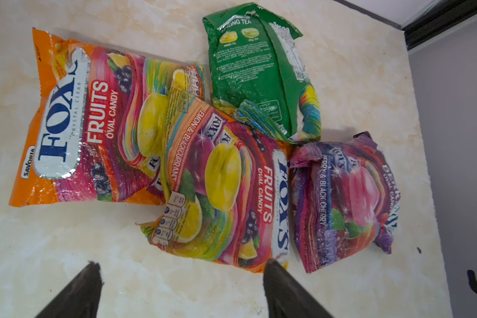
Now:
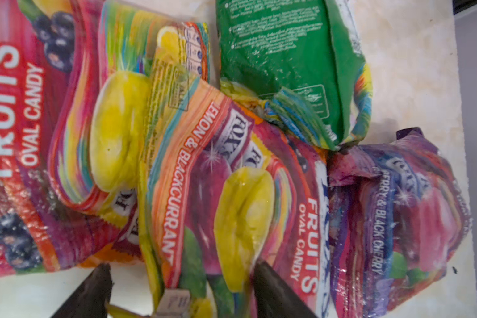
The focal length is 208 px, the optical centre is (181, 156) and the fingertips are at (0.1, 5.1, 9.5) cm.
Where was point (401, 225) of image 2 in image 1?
[336, 190]
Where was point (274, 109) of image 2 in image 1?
[242, 112]
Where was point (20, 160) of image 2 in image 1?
[106, 135]
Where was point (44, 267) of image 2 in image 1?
[111, 195]
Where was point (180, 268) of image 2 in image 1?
[179, 183]
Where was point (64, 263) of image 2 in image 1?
[121, 195]
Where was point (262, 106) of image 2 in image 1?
[236, 111]
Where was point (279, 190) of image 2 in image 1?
[243, 157]
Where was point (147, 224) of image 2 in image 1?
[167, 167]
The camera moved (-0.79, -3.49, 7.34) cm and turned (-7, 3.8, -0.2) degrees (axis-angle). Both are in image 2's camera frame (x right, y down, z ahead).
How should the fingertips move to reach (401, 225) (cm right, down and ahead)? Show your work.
In image 1: (336, 190)
Lens distortion: small
Corrected for the turn = (336, 190) rotated by (7, -3.8, 0.2) degrees = (314, 164)
Shift in x = 314 - 401 = -87 px
Pixels from centre = 314 - 181 = 133 px
Depth = (focal length · move right - pixels from centre · move ahead) / shift = (208 · (-0.79) - 133 · 7.34) / (-87) = (-164.32 - 976.22) / (-87) = -1140.54 / (-87) = 13.1 cm
Right of the camera ≈ 13.9 cm
Down from the camera ≈ 4.1 cm
From the fingertips = (right, down, depth) - fingertips = (13.9, 4.1, 13.1) - (0.1, 5.1, 9.5) = (13.8, -1.0, 3.6) cm
Between the fingers? no
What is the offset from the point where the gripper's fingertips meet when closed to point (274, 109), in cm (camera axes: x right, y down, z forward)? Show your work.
In image 1: (242, 112)
Lens distortion: small
Corrected for the turn = (242, 112) rotated by (7, -3.8, 0.2) degrees = (229, 86)
Shift in x = 229 - 274 = -45 px
Pixels from centre = 229 - 181 = 48 px
Depth = (focal length · move right - pixels from centre · move ahead) / shift = (208 · (-0.79) - 48 · 7.34) / (-45) = (-164.32 - 352.32) / (-45) = -516.64 / (-45) = 11.5 cm
Right of the camera ≈ 5.2 cm
Down from the camera ≈ -2.4 cm
From the fingertips = (right, down, depth) - fingertips = (5.2, -2.4, 11.5) - (0.1, 5.1, 9.5) = (5.1, -7.5, 2.0) cm
Between the fingers? no
